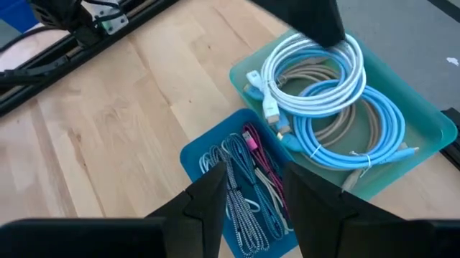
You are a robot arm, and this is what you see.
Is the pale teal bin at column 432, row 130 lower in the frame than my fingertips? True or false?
False.
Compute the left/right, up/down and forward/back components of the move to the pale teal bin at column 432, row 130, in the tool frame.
Move 25.2 centimeters to the right, 5.0 centimeters down and 18.9 centimeters forward.
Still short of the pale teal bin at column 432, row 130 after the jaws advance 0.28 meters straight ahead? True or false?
False
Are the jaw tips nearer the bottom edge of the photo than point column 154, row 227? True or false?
False.
